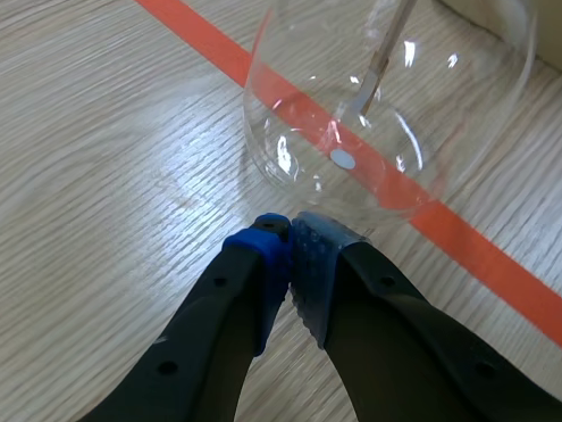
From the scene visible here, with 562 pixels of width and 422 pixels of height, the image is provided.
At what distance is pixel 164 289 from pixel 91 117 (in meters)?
0.088

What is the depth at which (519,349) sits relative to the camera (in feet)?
0.565

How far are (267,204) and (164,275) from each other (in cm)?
5.2

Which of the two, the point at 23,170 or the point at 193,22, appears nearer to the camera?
the point at 23,170

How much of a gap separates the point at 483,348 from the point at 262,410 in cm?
9.5

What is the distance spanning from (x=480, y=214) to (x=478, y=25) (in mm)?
137

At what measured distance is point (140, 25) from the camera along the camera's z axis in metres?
0.229

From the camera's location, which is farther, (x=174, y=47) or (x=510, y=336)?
(x=174, y=47)

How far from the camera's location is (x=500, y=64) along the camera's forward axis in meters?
0.258

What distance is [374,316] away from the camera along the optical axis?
89mm

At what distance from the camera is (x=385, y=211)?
0.635ft

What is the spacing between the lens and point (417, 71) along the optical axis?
24.4cm

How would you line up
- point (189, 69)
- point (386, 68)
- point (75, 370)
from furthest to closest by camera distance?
point (386, 68)
point (189, 69)
point (75, 370)

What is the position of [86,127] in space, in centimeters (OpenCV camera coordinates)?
(-8.6, -3.7, 19.2)

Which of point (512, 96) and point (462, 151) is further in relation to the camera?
point (512, 96)

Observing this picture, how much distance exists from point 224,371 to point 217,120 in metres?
0.146

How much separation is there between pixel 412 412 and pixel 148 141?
0.155 meters

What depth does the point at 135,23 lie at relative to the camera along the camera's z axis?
0.229 metres

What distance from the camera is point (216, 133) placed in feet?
0.660

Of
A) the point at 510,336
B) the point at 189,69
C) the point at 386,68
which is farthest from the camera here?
the point at 386,68

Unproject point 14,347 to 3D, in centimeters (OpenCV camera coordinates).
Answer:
(-9.0, 4.6, 14.4)

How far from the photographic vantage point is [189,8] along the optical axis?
0.241m

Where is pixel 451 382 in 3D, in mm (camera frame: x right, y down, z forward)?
(25, 25, 67)
